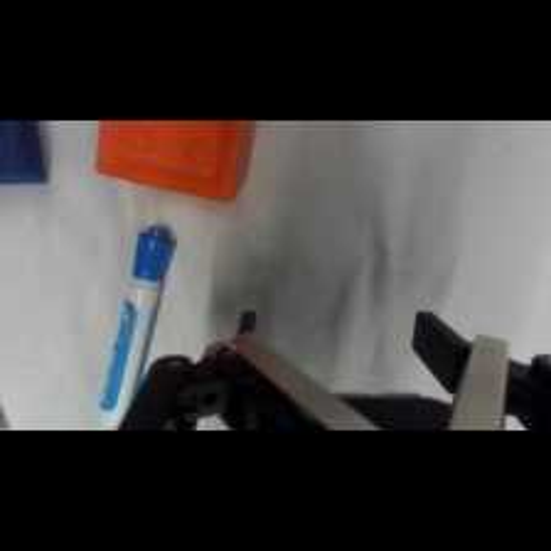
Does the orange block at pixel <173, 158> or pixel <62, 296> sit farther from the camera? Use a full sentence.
Seen from the camera, of the orange block at pixel <173, 158> and pixel <62, 296> the further one is pixel <62, 296>.

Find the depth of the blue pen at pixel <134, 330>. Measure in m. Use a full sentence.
The blue pen at pixel <134, 330> lies at roughly 0.168 m from the camera.

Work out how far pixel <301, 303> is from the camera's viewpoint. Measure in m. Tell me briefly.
The range from the camera to pixel <301, 303> is 0.193 m.

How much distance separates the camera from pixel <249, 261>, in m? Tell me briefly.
From the lens, pixel <249, 261> is about 0.182 m away.

